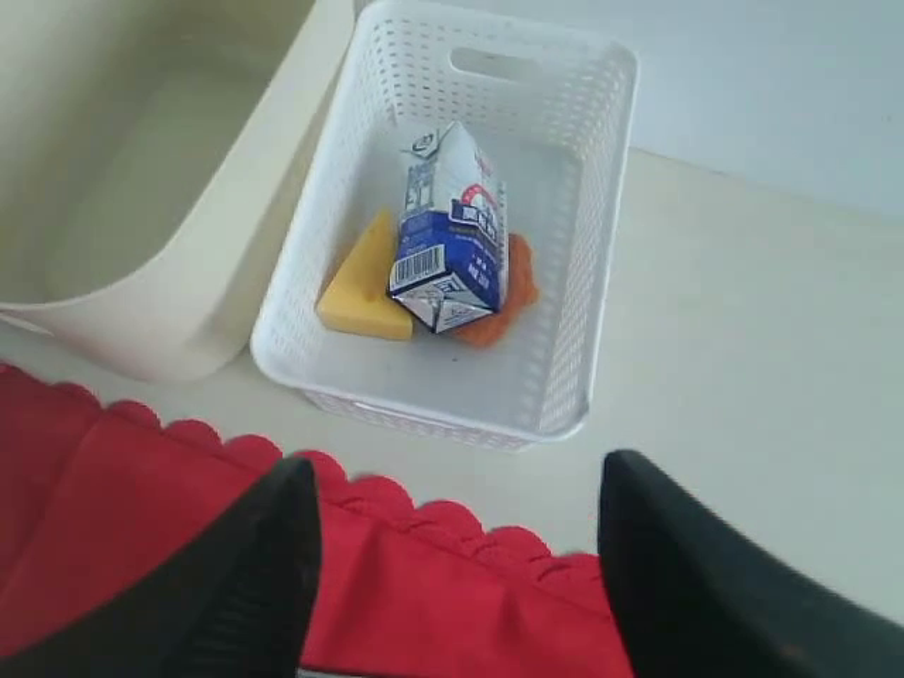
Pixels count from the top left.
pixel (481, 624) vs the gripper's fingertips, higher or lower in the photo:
lower
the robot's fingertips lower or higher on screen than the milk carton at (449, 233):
lower
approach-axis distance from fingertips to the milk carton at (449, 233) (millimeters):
234
